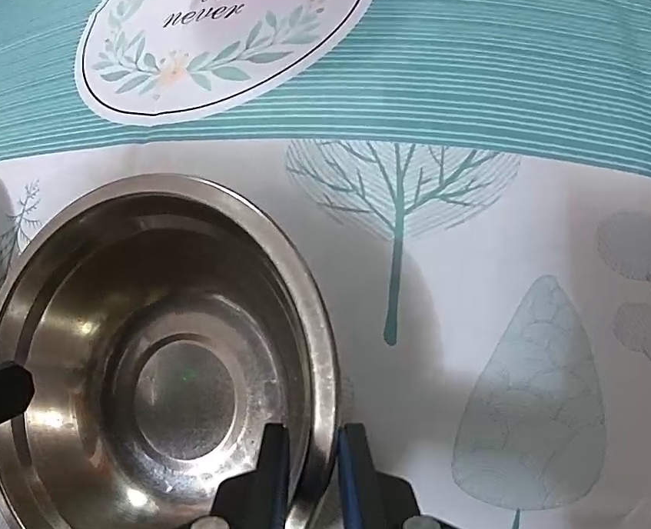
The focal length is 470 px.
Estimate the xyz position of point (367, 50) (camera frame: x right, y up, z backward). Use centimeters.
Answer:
(2.1, 10.4, -21.0)

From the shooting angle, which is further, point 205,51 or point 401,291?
point 205,51

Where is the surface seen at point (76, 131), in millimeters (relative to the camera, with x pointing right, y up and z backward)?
(-143, 81, -239)

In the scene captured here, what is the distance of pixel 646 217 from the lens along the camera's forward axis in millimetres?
160

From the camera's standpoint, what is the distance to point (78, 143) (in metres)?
0.235

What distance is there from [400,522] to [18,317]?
0.160 m

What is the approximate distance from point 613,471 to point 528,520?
0.037 meters

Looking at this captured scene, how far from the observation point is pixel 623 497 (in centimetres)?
13.2

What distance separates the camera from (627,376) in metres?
0.145

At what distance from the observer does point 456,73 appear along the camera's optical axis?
0.197 m

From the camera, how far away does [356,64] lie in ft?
0.685

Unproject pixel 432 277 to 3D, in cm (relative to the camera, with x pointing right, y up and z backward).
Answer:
(4.0, -0.5, -17.2)

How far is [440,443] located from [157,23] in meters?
0.275

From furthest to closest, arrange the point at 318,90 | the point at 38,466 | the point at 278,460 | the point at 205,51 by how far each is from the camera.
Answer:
the point at 205,51, the point at 318,90, the point at 38,466, the point at 278,460

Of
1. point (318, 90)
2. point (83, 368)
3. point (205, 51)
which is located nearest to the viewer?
point (83, 368)

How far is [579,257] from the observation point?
6.38 inches

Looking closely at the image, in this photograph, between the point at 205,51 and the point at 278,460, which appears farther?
the point at 205,51

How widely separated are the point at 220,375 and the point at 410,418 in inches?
2.80

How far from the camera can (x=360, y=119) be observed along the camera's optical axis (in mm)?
199

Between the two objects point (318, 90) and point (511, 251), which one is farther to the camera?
point (318, 90)

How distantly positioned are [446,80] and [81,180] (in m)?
0.190

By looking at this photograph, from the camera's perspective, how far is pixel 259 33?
0.229 meters

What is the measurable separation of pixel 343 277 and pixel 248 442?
0.071 metres
